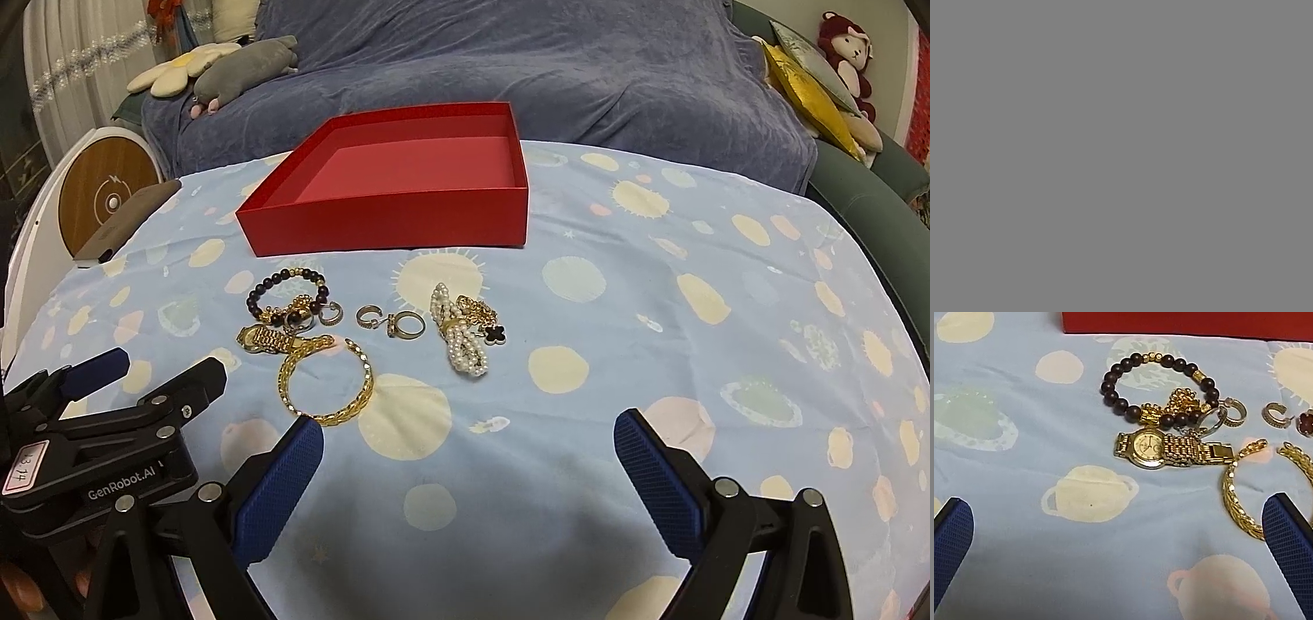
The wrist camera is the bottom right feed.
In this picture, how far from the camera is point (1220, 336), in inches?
9.2 in
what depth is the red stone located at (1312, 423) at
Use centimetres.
19.5 cm
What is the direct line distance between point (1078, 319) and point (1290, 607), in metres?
0.208 m
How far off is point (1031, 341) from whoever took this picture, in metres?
0.223 m
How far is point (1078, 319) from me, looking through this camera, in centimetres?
21.9 cm
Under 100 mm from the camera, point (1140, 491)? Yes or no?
no
